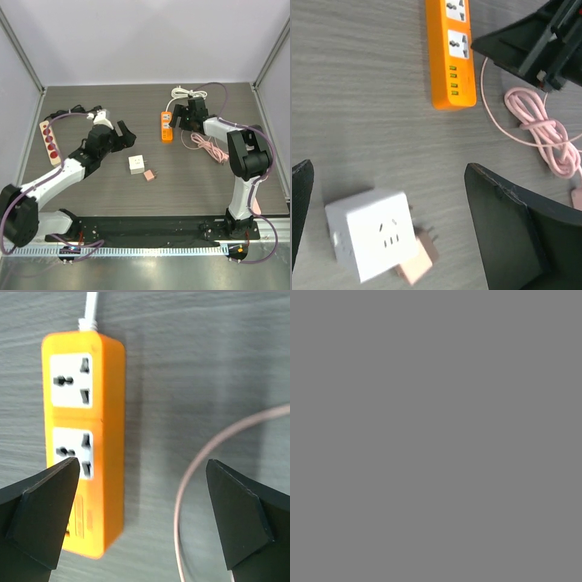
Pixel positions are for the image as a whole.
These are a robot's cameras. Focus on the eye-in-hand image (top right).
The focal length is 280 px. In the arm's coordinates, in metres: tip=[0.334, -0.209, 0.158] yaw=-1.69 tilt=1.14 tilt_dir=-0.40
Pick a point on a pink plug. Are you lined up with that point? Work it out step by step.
Pink plug: pixel (420, 263)
Going straight down, the gripper lands at: (317, 177)
Offset right in the image ≈ 0.106 m
Offset up in the image ≈ -0.088 m
Image right, in the arm's axes = (cos(yaw), sin(yaw)) = (cos(-1.69), sin(-1.69)) = (-0.119, -0.993)
Image up, in the arm's axes = (-sin(yaw), cos(yaw)) = (0.993, -0.119)
Move = offset right · image right + offset up · image up = 0.106 · (-0.119, -0.993) + (-0.088) · (0.993, -0.119) = (-0.100, -0.095) m
New position = tip + move = (0.334, -0.209) + (-0.100, -0.095) = (0.234, -0.304) m
Length of the move = √((-0.100)² + (-0.095)²) = 0.138 m
Lined up (within 0.02 m)? 0.138 ≥ 0.02, so no
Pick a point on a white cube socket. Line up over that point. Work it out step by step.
White cube socket: pixel (373, 243)
Going straight down, the gripper lands at: (317, 177)
Offset right in the image ≈ 0.033 m
Offset up in the image ≈ -0.055 m
Image right, in the arm's axes = (cos(yaw), sin(yaw)) = (cos(-1.69), sin(-1.69)) = (-0.119, -0.993)
Image up, in the arm's axes = (-sin(yaw), cos(yaw)) = (0.993, -0.119)
Move = offset right · image right + offset up · image up = 0.033 · (-0.119, -0.993) + (-0.055) · (0.993, -0.119) = (-0.059, -0.026) m
New position = tip + move = (0.334, -0.209) + (-0.059, -0.026) = (0.275, -0.235) m
Length of the move = √((-0.059)² + (-0.026)²) = 0.064 m
Lined up to begin with (within 0.02 m)? 0.064 ≥ 0.02, so no
